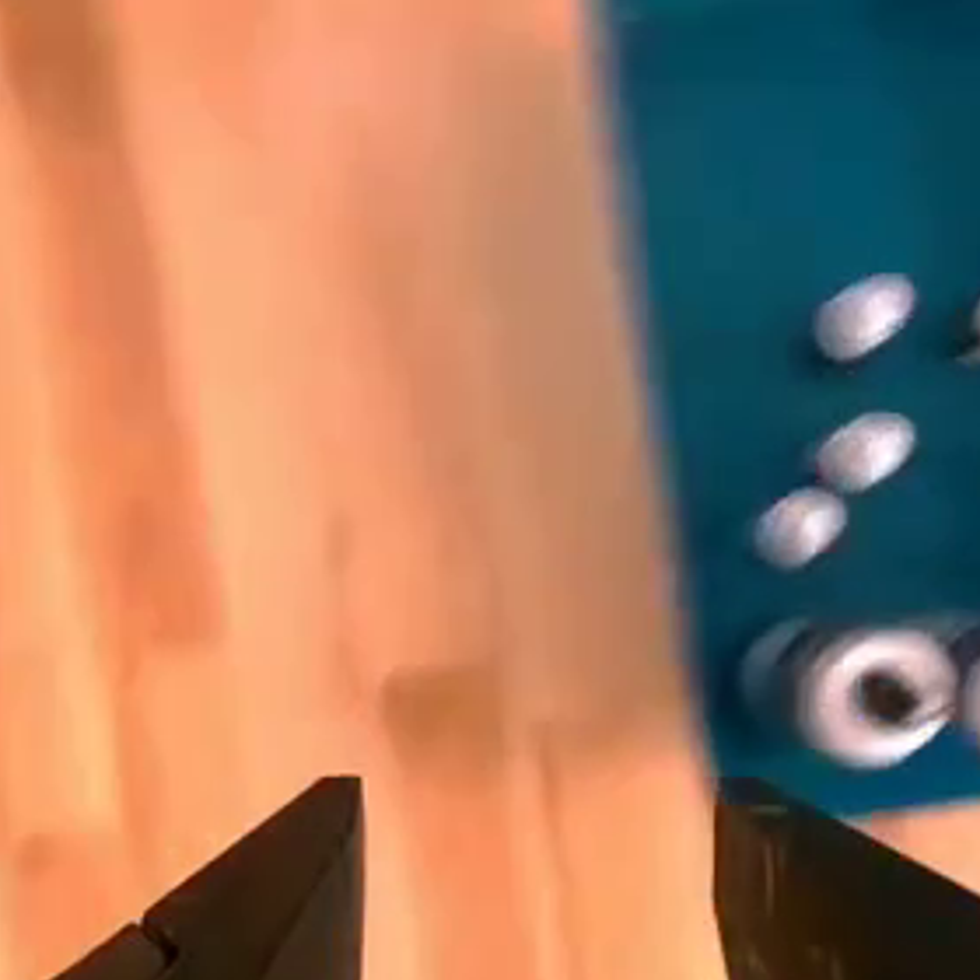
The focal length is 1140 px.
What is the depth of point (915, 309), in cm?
34.6
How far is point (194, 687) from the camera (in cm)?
35.7
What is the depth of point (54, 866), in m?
0.359
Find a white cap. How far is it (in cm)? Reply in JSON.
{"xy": [862, 320], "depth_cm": 31.1}
